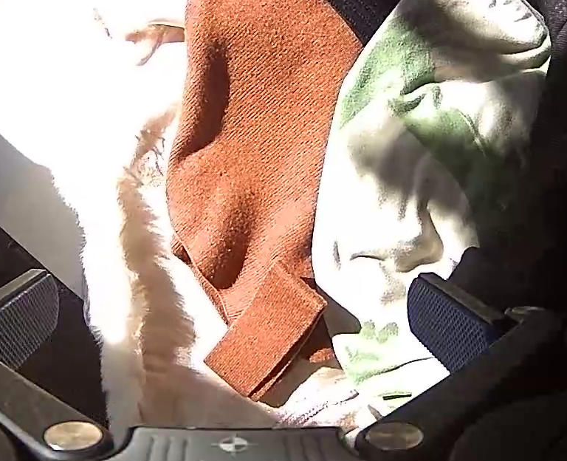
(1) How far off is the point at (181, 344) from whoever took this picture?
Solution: 34.6 centimeters
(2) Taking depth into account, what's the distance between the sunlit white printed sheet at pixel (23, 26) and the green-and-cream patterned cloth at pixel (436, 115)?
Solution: 33.9 centimeters
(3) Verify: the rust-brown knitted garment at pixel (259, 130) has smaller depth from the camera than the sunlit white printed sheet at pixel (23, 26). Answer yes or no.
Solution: Yes
